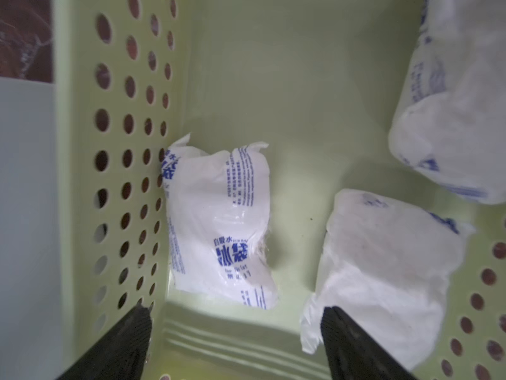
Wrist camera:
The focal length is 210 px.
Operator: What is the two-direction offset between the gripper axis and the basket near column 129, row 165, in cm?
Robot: It's 5.3 cm left and 5.2 cm up in the gripper's frame.
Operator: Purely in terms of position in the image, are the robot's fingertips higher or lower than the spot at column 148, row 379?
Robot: The robot's fingertips are higher in the image.
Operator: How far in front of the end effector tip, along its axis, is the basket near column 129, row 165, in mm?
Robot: 36 mm or so.
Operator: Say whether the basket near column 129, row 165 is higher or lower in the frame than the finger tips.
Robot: The basket near column 129, row 165 is higher in the frame.
